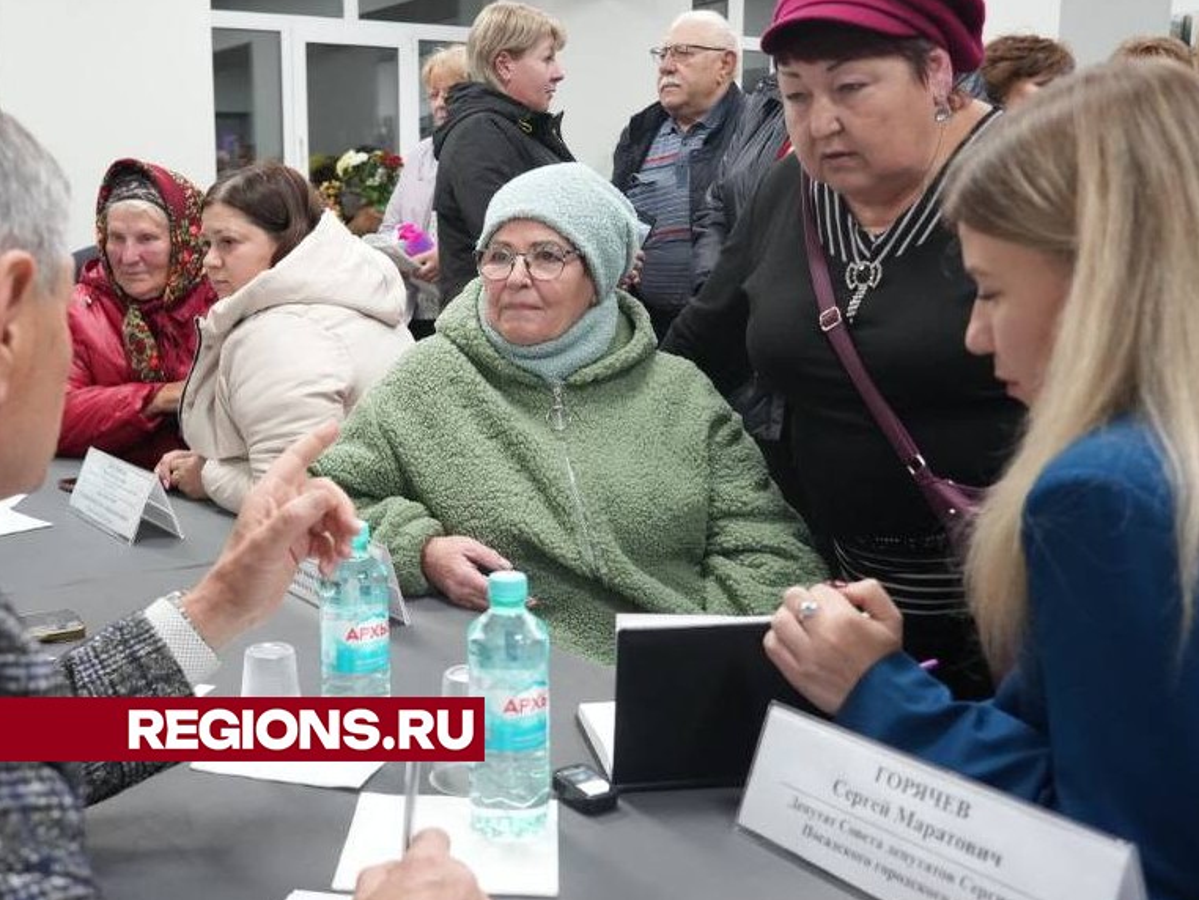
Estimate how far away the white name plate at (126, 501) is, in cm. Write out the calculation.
Edge pixels: (70, 490), (183, 537)
Actual size ≈ 22.1 cm
Apparent size = √((183 - 70)² + (537 - 490)²) = 122 px
Focal length ≈ 1300 px
Depth = focal length · actual size / apparent size = 1300 · 22.1 / 122 = 235.5 cm
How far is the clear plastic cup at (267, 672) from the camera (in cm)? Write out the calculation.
Edge pixels: (241, 673), (298, 673)
Actual size ≈ 6.3 cm
Apparent size = 298 - 241 = 57 px
Depth = focal length · actual size / apparent size = 1300 · 6.3 / 57 = 143.7 cm
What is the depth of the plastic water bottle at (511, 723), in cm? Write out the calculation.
Edge pixels: (506, 570), (509, 843)
Actual size ≈ 25.2 cm
Apparent size = √((509 - 506)² + (843 - 570)²) = 273 px
Depth = focal length · actual size / apparent size = 1300 · 25.2 / 273 = 120.0 cm
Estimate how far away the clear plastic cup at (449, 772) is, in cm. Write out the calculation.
Edge pixels: (450, 667), (450, 795)
Actual size ≈ 12.8 cm
Apparent size = 795 - 667 = 128 px
Depth = focal length · actual size / apparent size = 1300 · 12.8 / 128 = 130.0 cm
